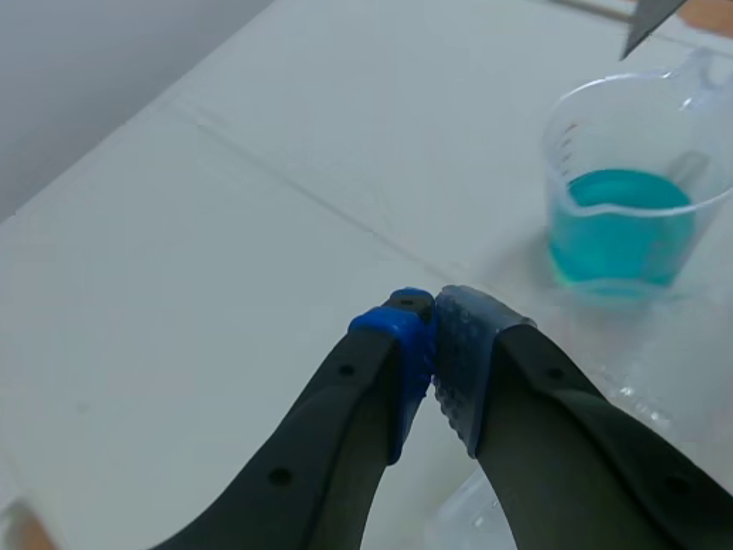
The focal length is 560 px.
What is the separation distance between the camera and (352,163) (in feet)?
1.33

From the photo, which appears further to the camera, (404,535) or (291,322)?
(291,322)

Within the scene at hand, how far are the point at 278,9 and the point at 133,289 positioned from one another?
312 mm

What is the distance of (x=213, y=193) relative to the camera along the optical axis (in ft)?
1.39

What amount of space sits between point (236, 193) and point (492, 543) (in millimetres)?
293

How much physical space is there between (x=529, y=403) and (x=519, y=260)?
0.843 feet

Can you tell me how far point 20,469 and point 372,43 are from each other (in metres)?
0.40

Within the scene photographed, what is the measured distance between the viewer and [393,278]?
0.34 m

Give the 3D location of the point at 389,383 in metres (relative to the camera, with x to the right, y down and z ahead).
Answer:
(0.004, 0.019, 0.098)

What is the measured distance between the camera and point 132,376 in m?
0.35

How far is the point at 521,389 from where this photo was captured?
0.09 m

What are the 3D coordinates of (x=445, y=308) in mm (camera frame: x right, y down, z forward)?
(17, 7, 120)

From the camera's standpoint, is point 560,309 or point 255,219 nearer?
point 560,309

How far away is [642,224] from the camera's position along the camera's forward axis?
0.804 feet

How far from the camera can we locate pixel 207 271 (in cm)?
38.4

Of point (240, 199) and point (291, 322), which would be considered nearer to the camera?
point (291, 322)

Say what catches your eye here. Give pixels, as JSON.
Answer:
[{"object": "blue beaker", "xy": [638, 203]}]

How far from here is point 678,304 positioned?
29.3 cm
